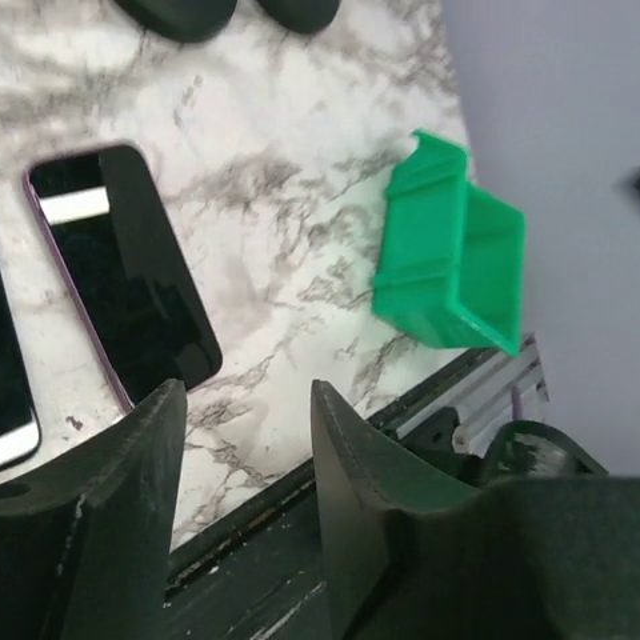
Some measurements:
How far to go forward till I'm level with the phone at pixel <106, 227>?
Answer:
About 14.1 cm
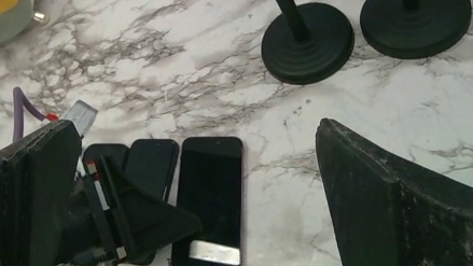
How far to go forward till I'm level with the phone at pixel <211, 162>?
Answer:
About 15.3 cm
